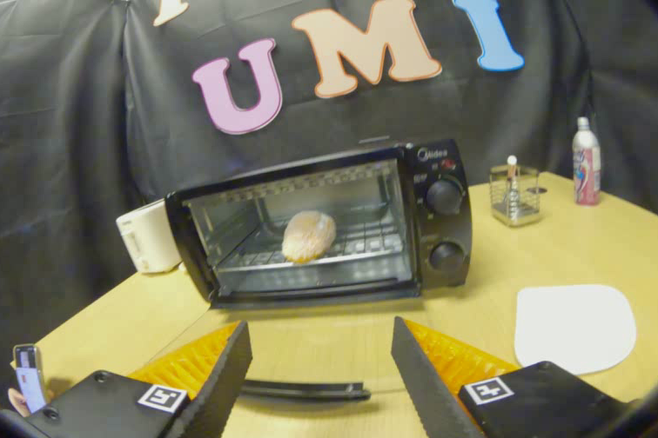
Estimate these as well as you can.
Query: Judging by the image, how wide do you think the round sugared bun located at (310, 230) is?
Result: 0.056 m
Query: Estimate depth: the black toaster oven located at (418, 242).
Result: 0.283 m
